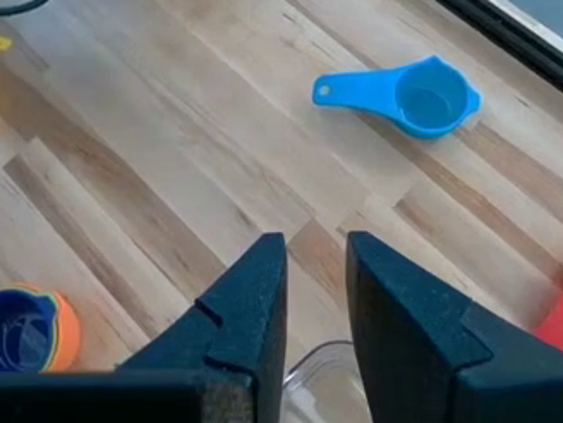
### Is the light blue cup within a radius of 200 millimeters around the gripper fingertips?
No.

